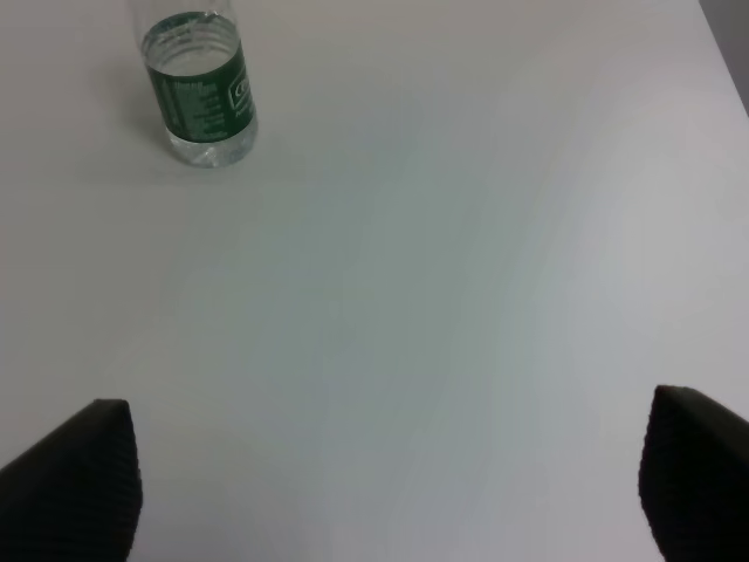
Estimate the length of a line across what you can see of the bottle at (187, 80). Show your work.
Real size ≈ 5.6 cm
Endpoints: (154, 87), (246, 68)
Apparent size = sqrt((246 - 154)^2 + (87 - 68)^2) = 94 px
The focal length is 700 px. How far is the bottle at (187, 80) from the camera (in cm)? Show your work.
Depth = focal length * real size / apparent size = 700 * 5.6 / 94 = 41.7 cm
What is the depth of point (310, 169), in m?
0.46
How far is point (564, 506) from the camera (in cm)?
33.7
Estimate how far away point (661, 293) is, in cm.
41.0
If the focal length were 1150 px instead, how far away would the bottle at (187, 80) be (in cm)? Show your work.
Depth = focal length * real size / apparent size = 1150 * 5.6 / 94 = 68.5 cm
